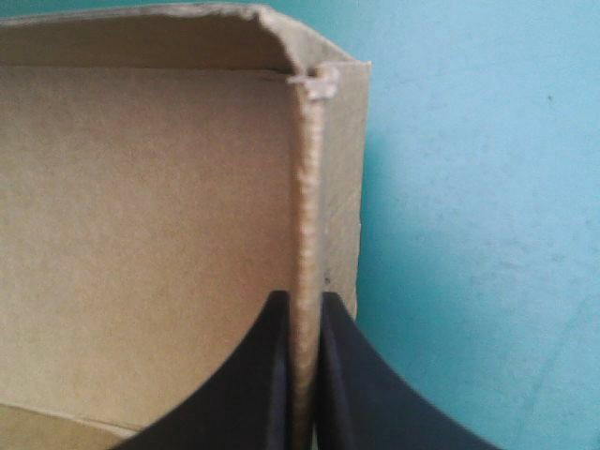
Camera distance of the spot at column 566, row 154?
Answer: Estimated at 0.20 m.
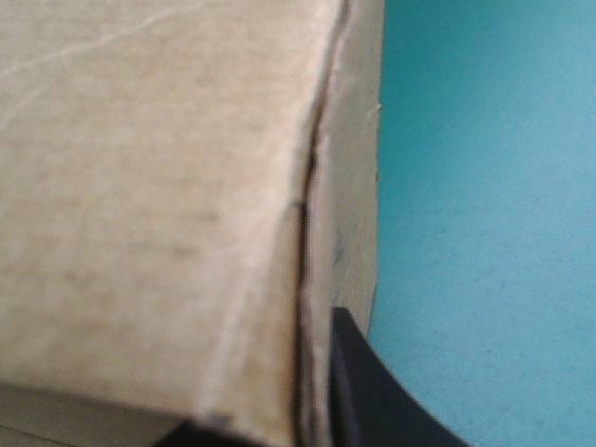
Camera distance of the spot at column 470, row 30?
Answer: Estimated at 0.31 m.
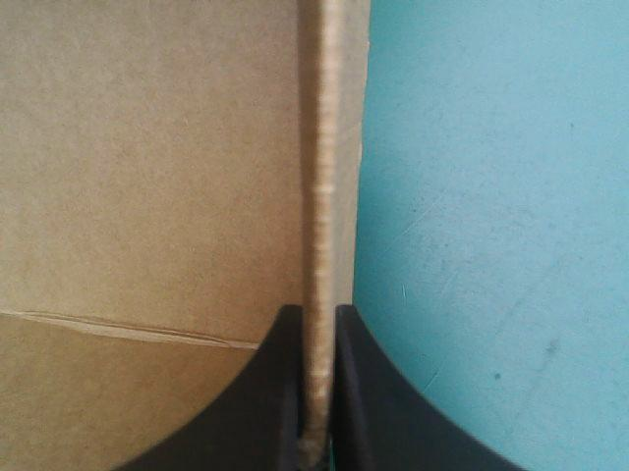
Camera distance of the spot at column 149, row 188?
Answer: Estimated at 0.17 m.
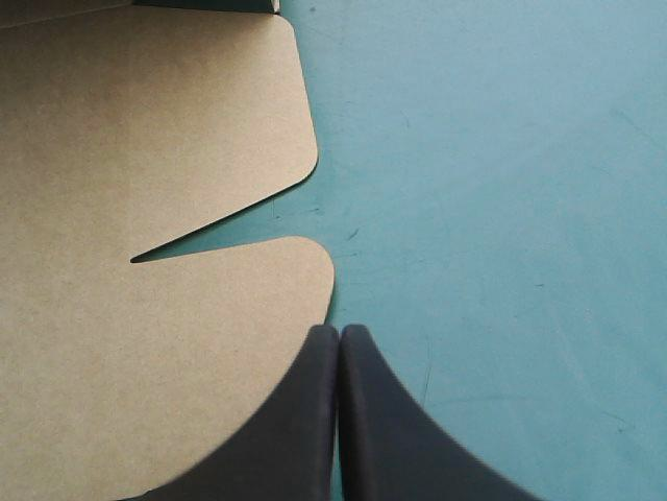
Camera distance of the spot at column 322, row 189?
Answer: Estimated at 0.26 m.
